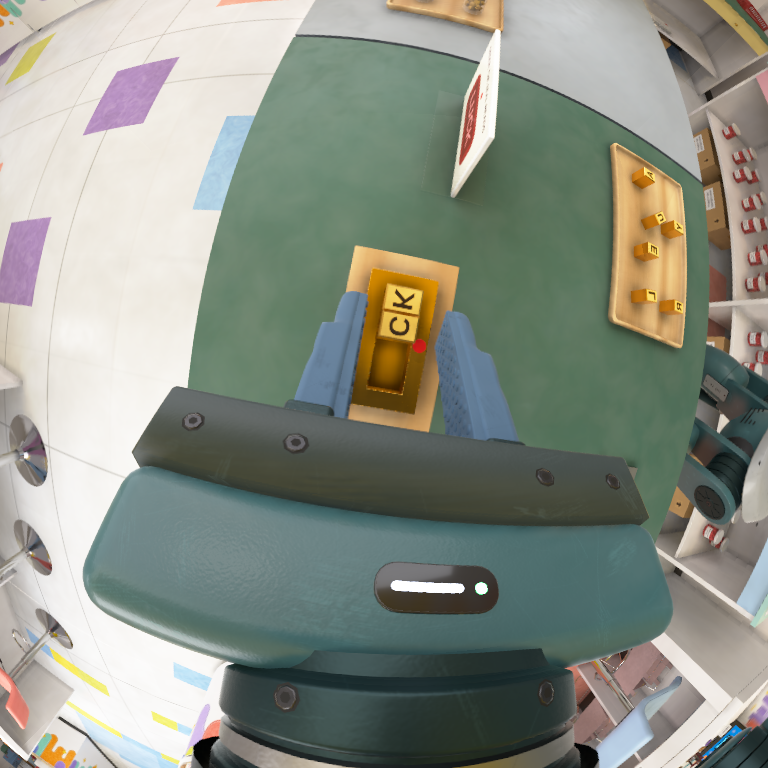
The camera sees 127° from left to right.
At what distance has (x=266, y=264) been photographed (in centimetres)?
27.8

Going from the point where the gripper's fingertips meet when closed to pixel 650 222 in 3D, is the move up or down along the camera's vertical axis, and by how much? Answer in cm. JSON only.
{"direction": "up", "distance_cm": 15.6}

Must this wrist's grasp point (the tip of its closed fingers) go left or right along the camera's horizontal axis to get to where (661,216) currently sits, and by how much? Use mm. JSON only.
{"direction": "right", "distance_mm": 304}

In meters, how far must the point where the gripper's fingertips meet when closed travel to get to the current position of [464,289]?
0.165

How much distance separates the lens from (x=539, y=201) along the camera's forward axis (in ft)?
0.943

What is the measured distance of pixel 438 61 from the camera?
0.861 ft

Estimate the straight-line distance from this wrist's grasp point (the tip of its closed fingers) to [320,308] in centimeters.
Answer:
15.3

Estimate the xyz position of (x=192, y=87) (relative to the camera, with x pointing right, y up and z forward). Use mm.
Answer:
(-858, 1328, 965)

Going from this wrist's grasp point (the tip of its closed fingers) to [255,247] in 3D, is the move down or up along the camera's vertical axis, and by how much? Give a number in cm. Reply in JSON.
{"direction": "up", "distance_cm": 9.3}

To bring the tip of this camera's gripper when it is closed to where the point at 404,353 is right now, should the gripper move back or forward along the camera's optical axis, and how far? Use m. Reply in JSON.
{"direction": "forward", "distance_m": 0.040}

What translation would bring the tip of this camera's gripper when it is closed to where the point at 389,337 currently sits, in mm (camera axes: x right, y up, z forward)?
(-6, -6, 13)

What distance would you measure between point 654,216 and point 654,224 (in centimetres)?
1.0

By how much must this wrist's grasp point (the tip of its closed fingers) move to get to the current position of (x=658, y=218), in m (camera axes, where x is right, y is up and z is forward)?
(0.298, 0.157, 0.117)

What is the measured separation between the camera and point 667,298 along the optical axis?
304 millimetres

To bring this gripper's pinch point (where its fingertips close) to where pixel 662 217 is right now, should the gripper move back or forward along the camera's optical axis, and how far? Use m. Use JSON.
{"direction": "forward", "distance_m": 0.118}

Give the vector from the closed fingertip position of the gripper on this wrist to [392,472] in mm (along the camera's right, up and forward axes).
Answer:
(-7, -43, -90)

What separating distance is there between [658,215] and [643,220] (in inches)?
0.87

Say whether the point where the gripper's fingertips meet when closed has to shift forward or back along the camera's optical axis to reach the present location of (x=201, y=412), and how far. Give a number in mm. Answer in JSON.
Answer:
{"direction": "back", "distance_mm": 89}

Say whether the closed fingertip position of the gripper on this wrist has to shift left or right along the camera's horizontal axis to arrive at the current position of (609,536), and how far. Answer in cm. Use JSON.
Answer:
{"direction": "right", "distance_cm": 3.7}
